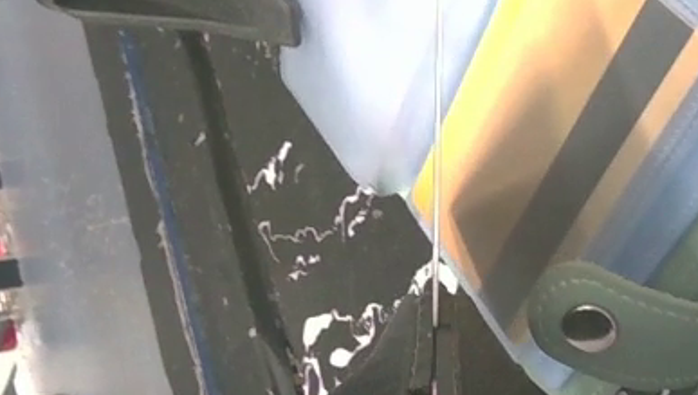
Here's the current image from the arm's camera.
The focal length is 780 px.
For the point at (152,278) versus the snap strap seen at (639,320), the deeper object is the point at (152,278).
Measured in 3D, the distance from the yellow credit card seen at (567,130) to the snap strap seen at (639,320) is 5.1 centimetres.
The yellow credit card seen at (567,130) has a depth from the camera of 16.4 centimetres.
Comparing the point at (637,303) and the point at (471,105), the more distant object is the point at (471,105).
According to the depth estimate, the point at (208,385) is 39.7 centimetres from the camera.
